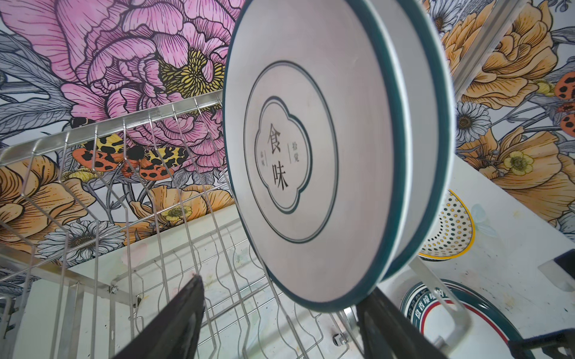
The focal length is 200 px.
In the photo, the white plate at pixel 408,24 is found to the right of the gripper.
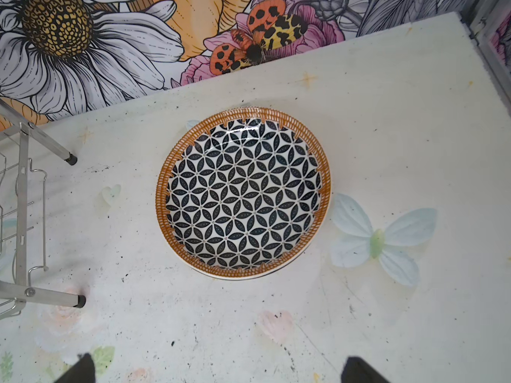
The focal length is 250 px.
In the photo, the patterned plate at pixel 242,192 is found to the right of the gripper.
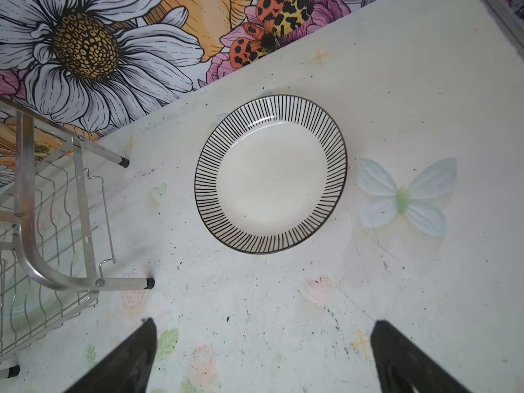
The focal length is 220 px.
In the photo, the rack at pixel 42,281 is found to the left of the gripper.
